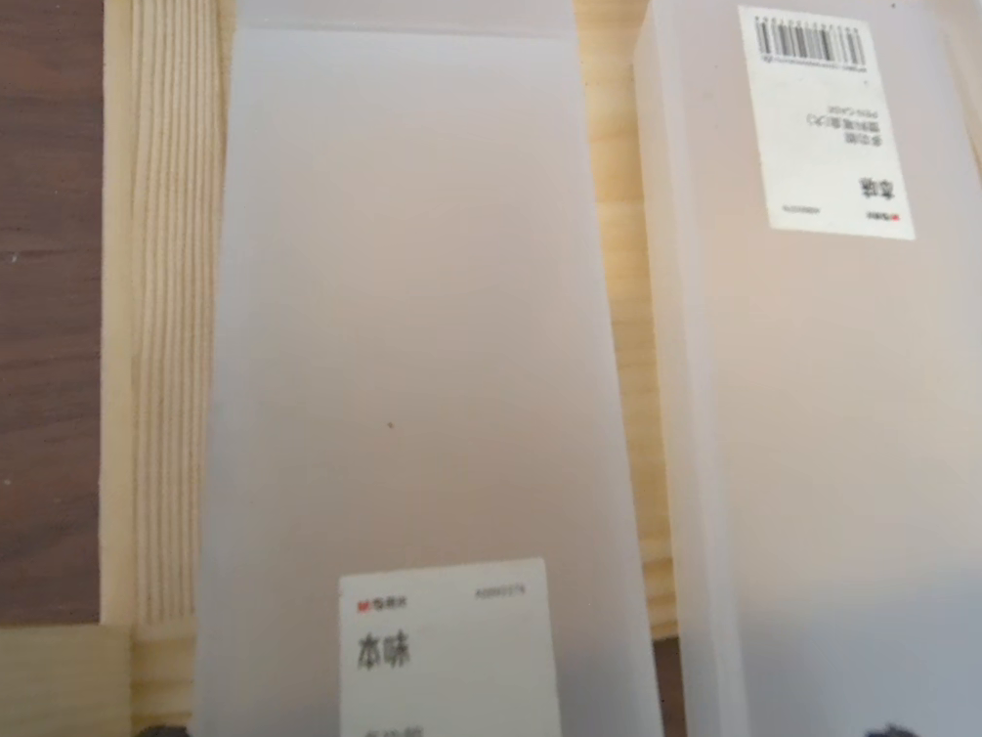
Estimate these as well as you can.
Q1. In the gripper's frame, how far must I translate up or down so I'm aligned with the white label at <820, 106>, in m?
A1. 0.068 m up.

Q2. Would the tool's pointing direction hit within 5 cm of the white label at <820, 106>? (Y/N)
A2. N.

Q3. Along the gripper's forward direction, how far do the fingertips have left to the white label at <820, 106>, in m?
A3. About 0.095 m.

